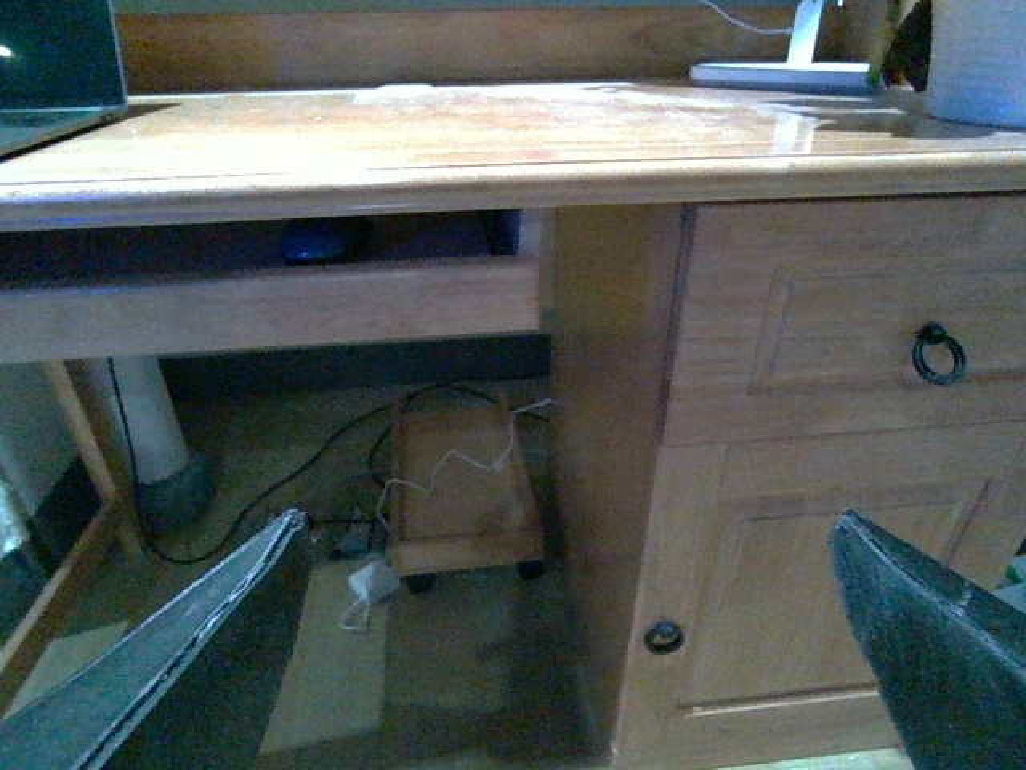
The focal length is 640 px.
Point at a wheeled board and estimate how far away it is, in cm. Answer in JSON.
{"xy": [467, 499], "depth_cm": 109.3}
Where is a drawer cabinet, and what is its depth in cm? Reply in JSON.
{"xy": [834, 321], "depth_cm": 46.1}
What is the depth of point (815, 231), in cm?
42.1
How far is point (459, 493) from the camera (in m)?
1.106
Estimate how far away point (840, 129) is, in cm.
47.5
